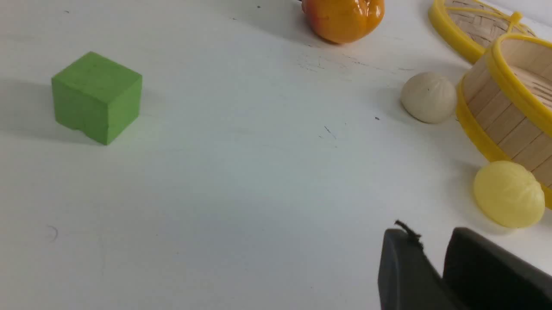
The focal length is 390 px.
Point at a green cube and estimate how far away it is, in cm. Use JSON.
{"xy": [96, 86], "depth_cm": 21.9}
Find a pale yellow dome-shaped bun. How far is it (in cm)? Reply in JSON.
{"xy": [509, 194], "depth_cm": 29.2}
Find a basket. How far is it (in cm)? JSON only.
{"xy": [505, 87], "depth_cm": 35.5}
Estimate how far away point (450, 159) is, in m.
0.350
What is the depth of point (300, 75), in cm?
36.0
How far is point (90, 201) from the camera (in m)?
0.211
